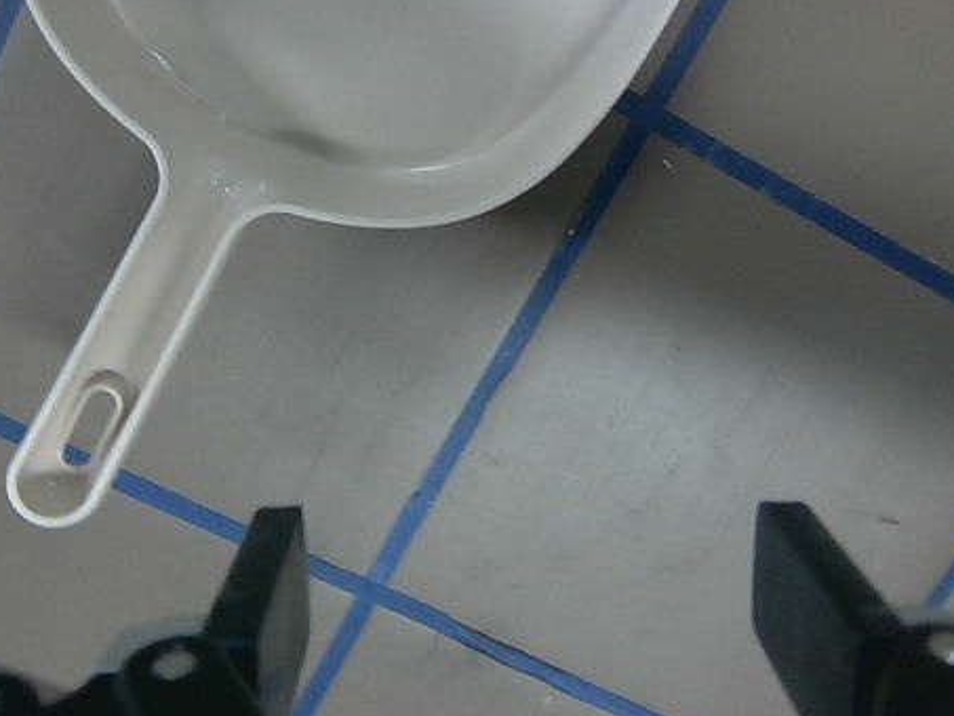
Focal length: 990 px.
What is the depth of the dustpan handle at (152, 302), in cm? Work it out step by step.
Real size ~ 13.3 cm
Edges: (40, 526), (218, 172)
Apparent size = sqrt((218 - 40)**2 + (526 - 172)**2) = 396 px
Distance from the camera = focal length * real size / apparent size = 990 * 13.3 / 396 = 33.2 cm
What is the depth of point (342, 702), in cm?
45.0
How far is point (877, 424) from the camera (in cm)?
43.3
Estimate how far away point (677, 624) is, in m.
0.450
